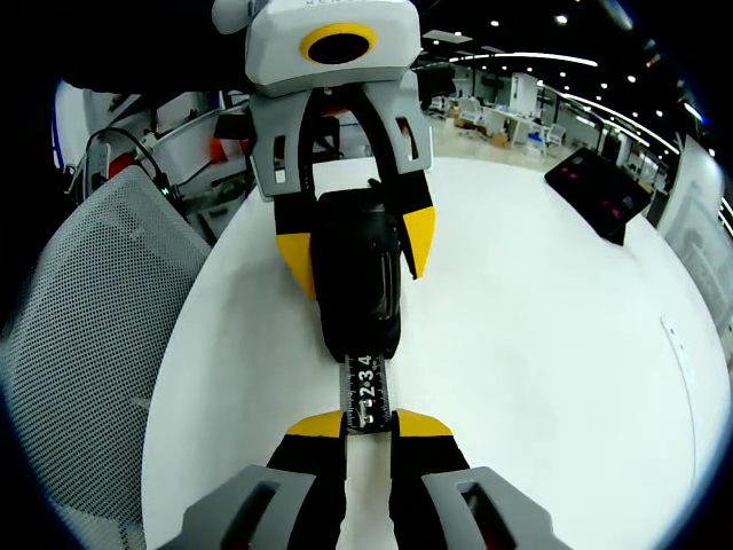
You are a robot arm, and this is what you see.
> The case @ [357, 288] and point [394, 385]: distance in cm?
It's about 6.9 centimeters.
> How far apart, point to point, are point [258, 375] and point [488, 136] in cm?
~451.6 centimeters
> 20 centimeters: is the case @ [357, 288] farther than that from the camera? Answer yes or no.
no
> Judging from the image, how far is point [230, 197] from point [315, 337] in cm?
That's roughly 150.1 centimeters.
> Which is closest to the camera between point [488, 136] and point [394, 385]?
Point [394, 385] is nearer.
> distance camera point [258, 375]
Report lengths in cm.
Maybe 14.9 centimeters.
